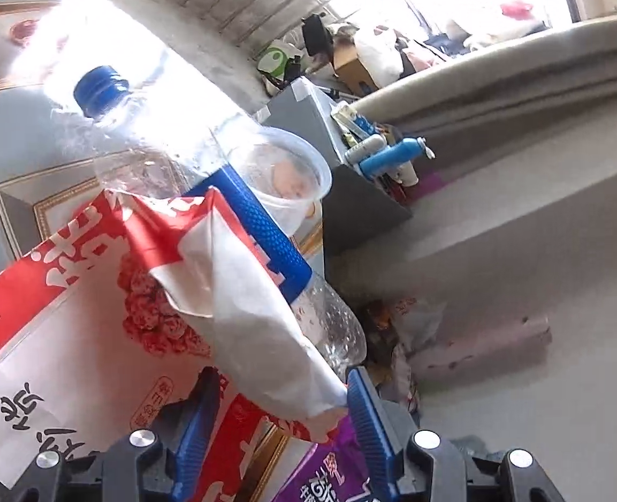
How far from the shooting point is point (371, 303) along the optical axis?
137.1 centimetres

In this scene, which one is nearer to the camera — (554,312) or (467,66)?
(467,66)

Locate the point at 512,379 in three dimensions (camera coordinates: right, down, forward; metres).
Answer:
(1.008, 0.570, 1.293)

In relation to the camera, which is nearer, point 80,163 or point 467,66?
point 80,163

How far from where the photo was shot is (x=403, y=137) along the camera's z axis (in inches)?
48.19

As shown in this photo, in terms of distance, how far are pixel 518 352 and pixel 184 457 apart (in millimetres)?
1589

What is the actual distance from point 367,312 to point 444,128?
2.633ft

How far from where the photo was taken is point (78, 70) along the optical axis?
0.190 meters

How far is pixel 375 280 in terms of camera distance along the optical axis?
1.324 m

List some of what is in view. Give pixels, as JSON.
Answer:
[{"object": "red-and-white bag", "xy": [76, 344]}]

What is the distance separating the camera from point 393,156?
842 millimetres

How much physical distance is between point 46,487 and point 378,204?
3.504 feet

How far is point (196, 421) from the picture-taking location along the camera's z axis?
0.262ft

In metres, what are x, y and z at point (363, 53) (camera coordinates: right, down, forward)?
(0.237, -0.817, 1.176)

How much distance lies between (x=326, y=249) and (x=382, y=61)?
809mm

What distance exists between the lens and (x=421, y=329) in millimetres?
1444

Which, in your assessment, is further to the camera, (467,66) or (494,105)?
(494,105)

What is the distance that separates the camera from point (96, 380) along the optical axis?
0.381 feet
